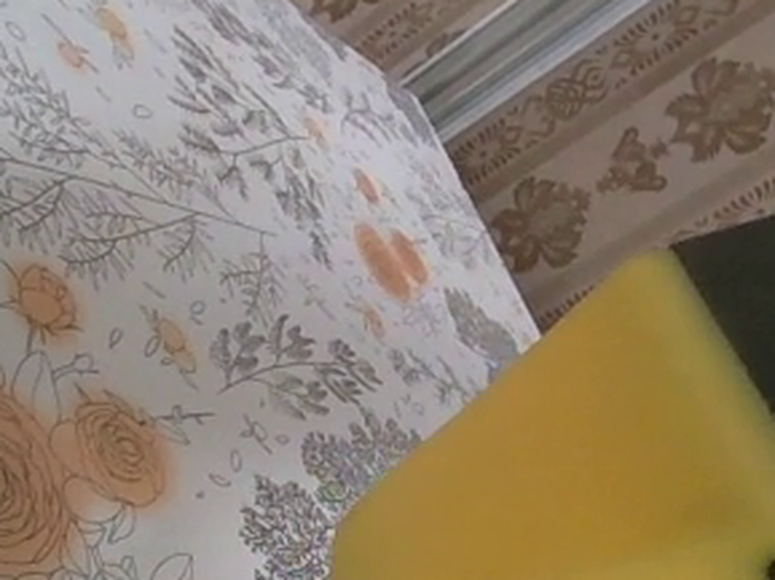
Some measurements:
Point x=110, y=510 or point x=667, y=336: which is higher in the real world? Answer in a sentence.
It's point x=667, y=336.
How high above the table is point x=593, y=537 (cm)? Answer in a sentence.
It's 11.9 centimetres up.
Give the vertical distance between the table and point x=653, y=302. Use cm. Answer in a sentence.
Its height is 12.8 centimetres.
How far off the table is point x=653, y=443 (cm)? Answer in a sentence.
Its height is 12.5 centimetres.
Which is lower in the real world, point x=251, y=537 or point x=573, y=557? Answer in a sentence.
Point x=251, y=537 is lower.
